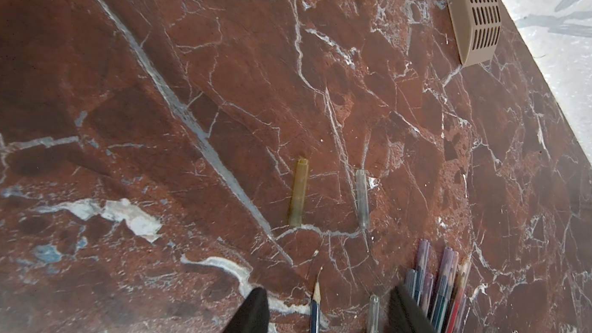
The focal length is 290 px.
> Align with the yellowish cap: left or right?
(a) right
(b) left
(b)
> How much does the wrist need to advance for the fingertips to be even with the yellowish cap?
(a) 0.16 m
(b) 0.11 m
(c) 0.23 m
(b)
